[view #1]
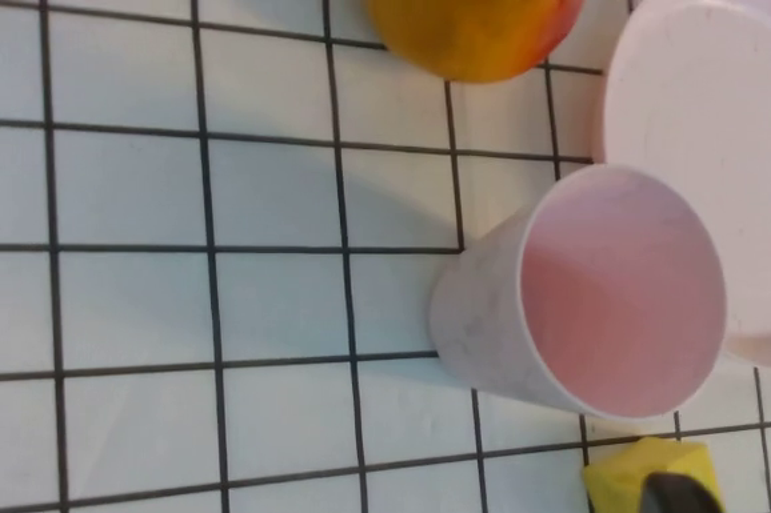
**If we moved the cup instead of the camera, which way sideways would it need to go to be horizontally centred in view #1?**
Left.

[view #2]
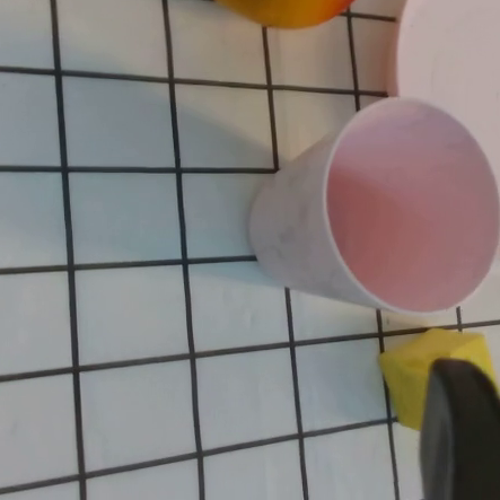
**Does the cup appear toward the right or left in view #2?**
Right.

